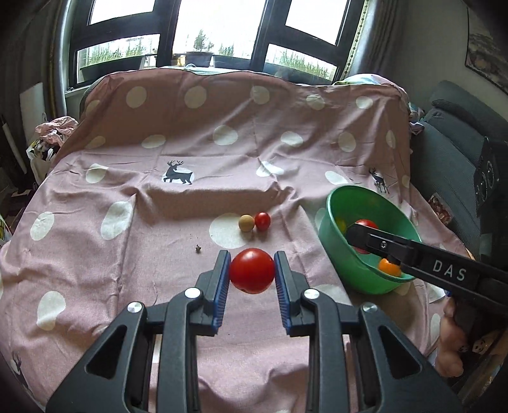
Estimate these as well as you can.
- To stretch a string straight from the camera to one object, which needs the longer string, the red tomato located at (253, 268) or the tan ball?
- The tan ball
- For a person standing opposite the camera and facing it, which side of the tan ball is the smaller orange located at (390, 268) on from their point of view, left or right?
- Left
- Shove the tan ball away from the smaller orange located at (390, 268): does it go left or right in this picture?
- Left
